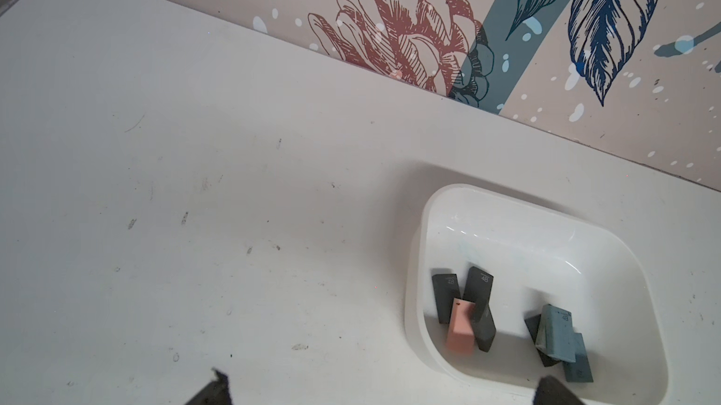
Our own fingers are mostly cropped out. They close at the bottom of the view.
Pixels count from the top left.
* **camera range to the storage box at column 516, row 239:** 359 millimeters
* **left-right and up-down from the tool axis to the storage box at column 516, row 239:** Right by 156 millimeters; down by 99 millimeters
